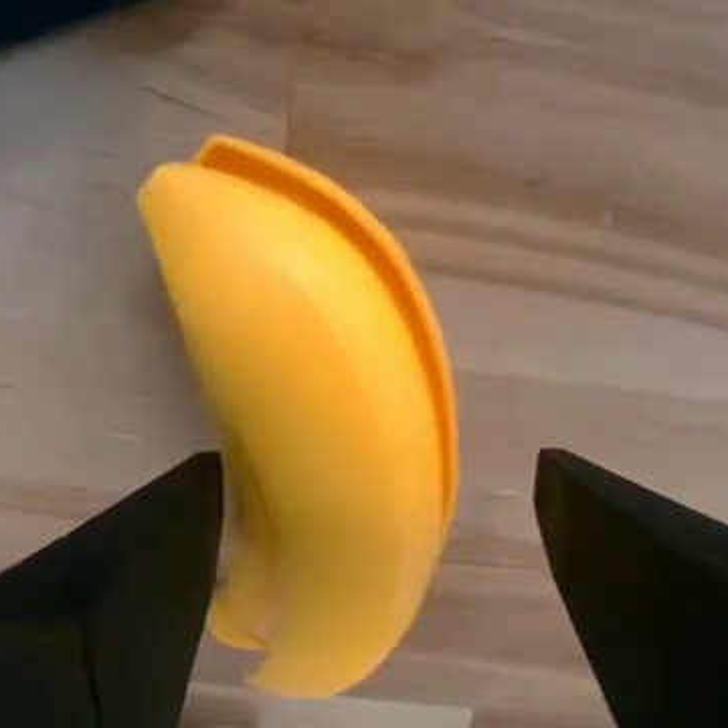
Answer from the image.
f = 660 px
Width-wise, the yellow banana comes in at 1.4 inches.
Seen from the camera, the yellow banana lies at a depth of 3.8 inches.
